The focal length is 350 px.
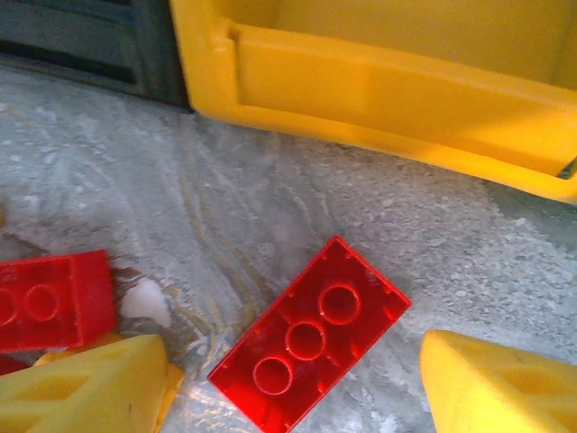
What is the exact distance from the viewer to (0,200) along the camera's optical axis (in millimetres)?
148

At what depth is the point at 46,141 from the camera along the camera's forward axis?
145 mm

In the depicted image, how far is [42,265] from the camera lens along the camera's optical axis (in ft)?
0.403

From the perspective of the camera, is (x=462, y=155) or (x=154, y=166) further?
(x=154, y=166)

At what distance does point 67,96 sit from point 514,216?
0.590 feet

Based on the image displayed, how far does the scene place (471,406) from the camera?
0.229 feet

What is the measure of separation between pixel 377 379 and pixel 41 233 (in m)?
0.147

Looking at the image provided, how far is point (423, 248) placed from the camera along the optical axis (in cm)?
12.9

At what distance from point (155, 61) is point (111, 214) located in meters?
0.072

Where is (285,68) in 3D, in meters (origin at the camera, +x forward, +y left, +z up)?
(0.089, 0.001, 0.038)

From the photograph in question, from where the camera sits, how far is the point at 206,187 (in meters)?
0.138

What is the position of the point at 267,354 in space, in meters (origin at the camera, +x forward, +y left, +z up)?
(0.114, 0.007, -0.045)

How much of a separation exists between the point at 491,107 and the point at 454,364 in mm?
60

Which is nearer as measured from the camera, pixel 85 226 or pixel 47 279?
pixel 47 279

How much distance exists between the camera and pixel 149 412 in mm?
84

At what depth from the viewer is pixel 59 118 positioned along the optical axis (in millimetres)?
144

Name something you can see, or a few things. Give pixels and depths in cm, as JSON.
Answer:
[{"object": "red brick", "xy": [311, 338], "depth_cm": 11.5}, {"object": "table", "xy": [270, 180], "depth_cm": 13.5}, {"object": "yellow bin", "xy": [379, 90], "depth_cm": 8.8}]

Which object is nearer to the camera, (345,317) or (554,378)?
(554,378)
